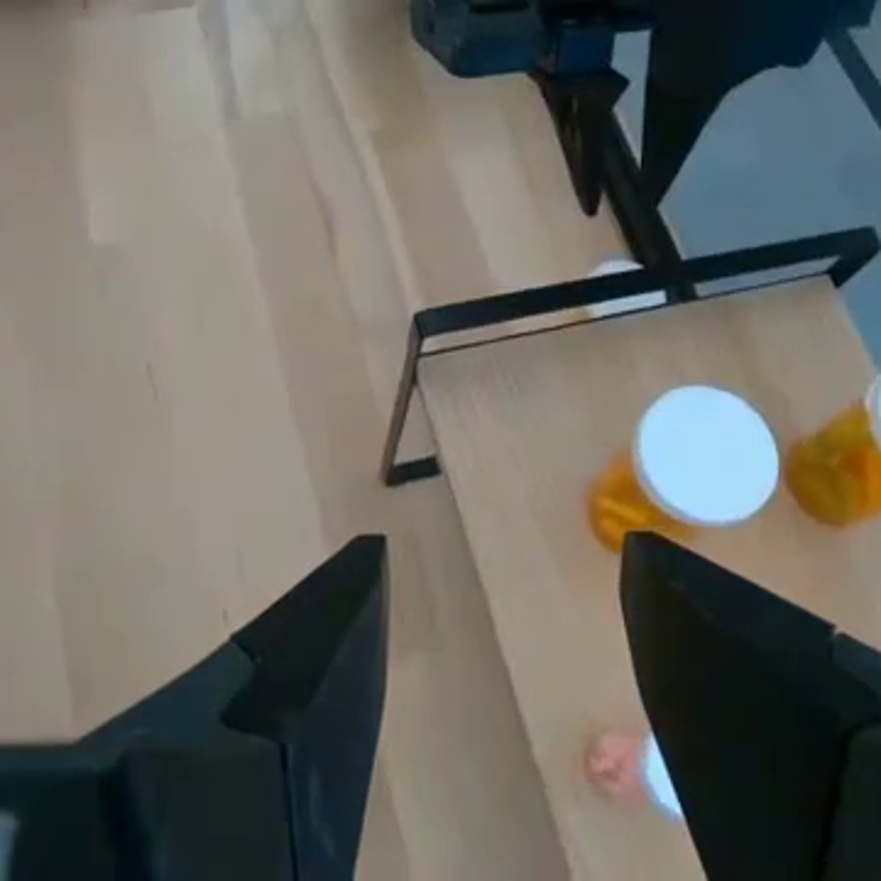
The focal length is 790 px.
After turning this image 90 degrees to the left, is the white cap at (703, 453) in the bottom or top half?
top
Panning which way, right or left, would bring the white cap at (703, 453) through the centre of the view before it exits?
right
